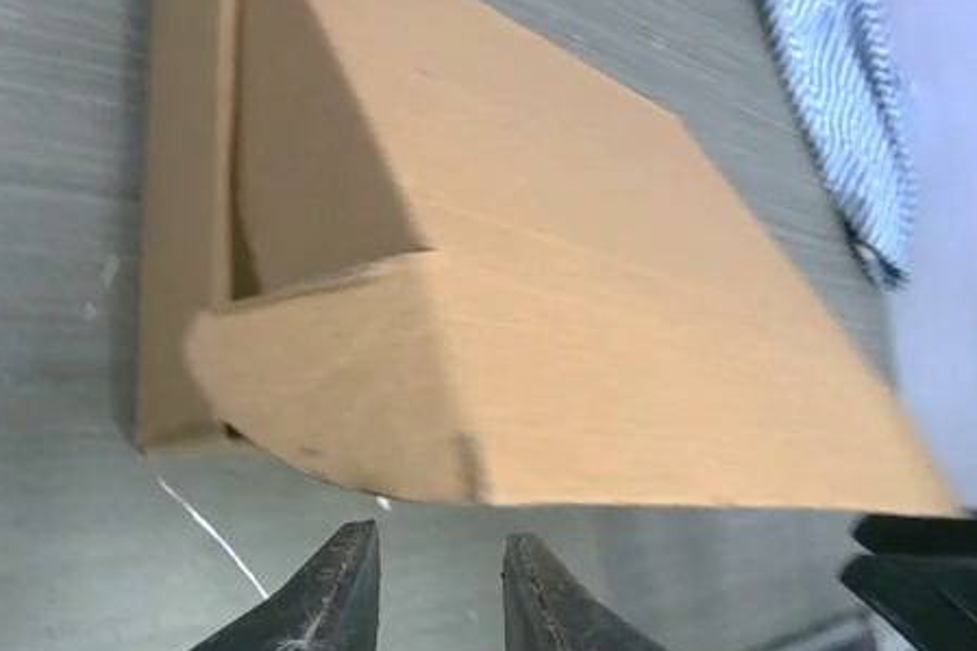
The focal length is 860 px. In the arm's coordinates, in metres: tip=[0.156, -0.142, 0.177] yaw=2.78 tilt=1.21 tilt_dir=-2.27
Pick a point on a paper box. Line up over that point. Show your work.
Paper box: pixel (451, 271)
Spot straight below the gripper: (85, 564)
Offset right in the picture ~ 0.023 m
Offset up in the picture ~ 0.062 m
Picture right, in the arm's axes = (cos(yaw), sin(yaw)) = (cos(2.78), sin(2.78)) = (-0.935, 0.354)
Picture up, in the arm's axes = (-sin(yaw), cos(yaw)) = (-0.354, -0.935)
Move = offset right * picture right + offset up * picture up = 0.023 * (-0.935, 0.354) + 0.062 * (-0.354, -0.935) = (-0.043, -0.050) m
Goal = tip + move = (0.156, -0.142) + (-0.043, -0.050) = (0.113, -0.192) m
Length of the move = sqrt((-0.043)**2 + (-0.050)**2) = 0.066 m
Lined up to begin with (within 0.02 m)? 0.066 >= 0.02, so no
